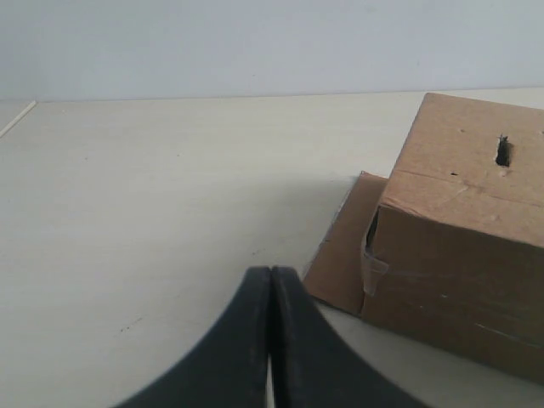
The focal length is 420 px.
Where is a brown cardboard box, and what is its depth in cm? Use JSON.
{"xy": [452, 265], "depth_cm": 26.4}
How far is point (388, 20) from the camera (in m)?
0.60
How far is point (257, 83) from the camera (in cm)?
65.8
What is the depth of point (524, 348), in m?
0.28
